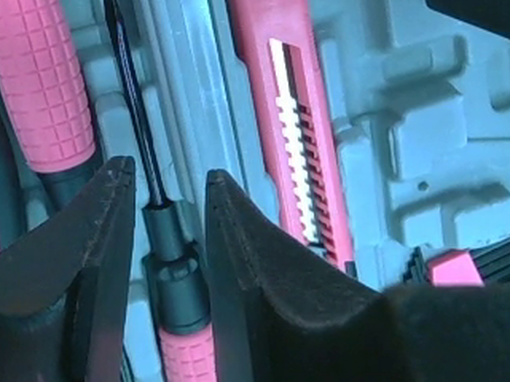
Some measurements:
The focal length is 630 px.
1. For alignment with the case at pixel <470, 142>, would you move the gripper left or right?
Right.
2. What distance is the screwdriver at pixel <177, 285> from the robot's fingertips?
5.5 cm.
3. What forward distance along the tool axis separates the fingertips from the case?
4.9 cm.
